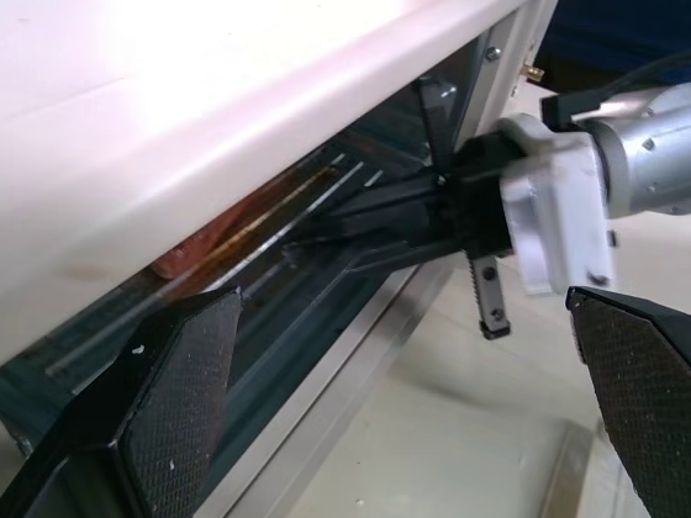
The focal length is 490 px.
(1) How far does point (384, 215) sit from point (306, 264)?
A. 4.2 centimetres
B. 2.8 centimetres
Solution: A.
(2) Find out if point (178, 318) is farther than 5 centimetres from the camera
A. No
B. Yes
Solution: B.
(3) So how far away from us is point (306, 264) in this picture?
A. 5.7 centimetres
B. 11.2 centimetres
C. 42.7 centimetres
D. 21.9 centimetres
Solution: D.
